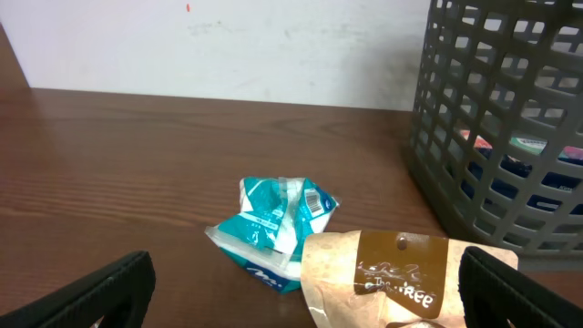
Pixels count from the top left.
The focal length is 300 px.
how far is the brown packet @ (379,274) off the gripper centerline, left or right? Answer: 2.6 in right
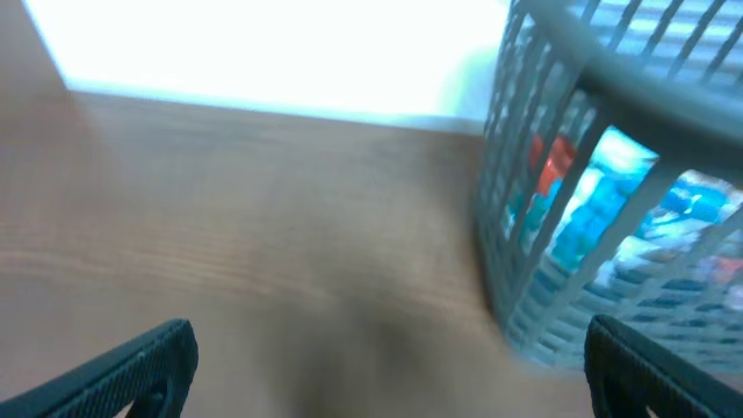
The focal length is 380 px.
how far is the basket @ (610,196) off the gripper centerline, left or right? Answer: 4.6 in right
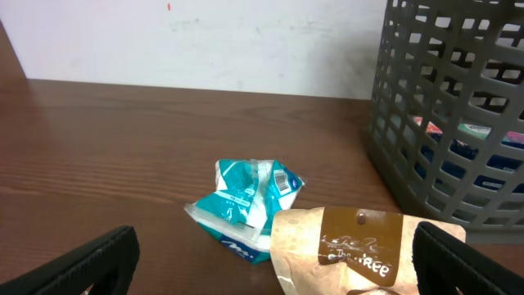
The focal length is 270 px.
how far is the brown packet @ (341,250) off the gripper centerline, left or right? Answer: 2.6 in right
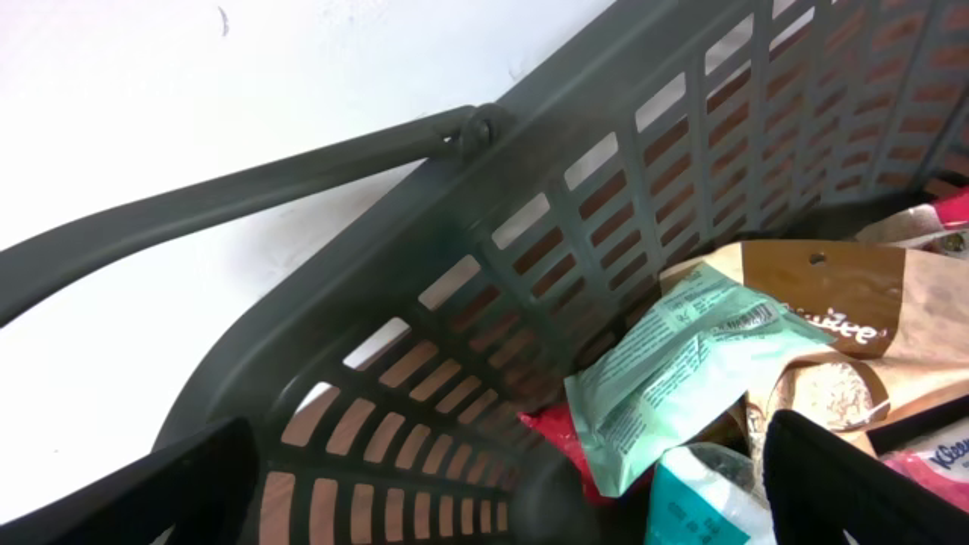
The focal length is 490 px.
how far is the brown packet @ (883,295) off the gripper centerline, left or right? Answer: 7.5 in right
